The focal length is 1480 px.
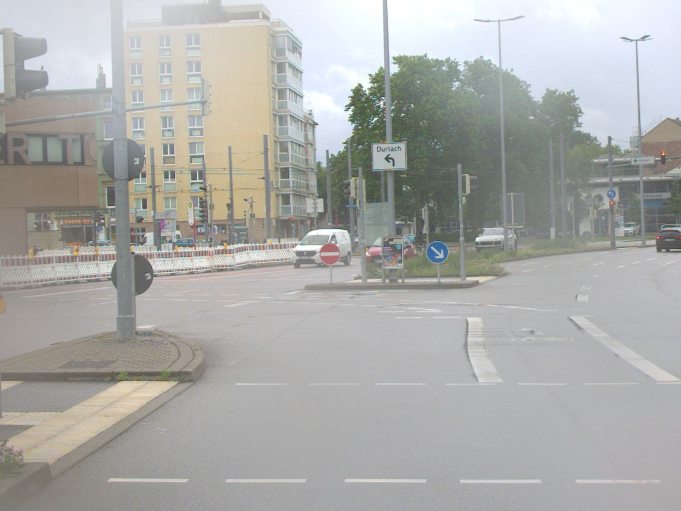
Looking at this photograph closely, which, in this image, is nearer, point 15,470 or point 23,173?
point 15,470

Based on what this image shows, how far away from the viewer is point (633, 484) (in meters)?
9.01

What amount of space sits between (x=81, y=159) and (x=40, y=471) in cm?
5682

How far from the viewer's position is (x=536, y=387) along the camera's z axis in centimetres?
1476

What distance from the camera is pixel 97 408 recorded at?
42.3ft

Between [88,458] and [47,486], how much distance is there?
1358 mm

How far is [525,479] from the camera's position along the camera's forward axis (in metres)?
9.26

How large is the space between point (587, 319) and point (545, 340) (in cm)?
495

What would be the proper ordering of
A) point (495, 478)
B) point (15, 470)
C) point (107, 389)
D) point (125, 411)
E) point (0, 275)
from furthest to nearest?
point (0, 275) → point (107, 389) → point (125, 411) → point (495, 478) → point (15, 470)

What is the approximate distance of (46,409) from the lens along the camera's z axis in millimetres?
12457

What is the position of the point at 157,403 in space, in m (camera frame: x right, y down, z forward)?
(-1.66, 1.33, 13.39)

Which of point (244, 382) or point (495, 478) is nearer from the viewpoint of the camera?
point (495, 478)

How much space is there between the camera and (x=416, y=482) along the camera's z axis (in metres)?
9.09

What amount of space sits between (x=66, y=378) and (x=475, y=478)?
6948 mm

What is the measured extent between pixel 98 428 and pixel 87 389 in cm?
302

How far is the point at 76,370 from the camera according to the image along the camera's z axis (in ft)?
50.4

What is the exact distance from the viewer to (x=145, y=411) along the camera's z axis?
41.9 ft

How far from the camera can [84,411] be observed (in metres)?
12.7

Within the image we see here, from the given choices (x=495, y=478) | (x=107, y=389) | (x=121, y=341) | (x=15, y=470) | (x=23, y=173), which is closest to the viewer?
(x=15, y=470)

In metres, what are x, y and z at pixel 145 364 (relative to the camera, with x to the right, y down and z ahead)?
(-2.11, 1.17, 16.01)

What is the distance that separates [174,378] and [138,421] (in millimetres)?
3074

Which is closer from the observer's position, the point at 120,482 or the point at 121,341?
the point at 120,482

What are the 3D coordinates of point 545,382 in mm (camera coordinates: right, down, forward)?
(2102, 1298, 15139)
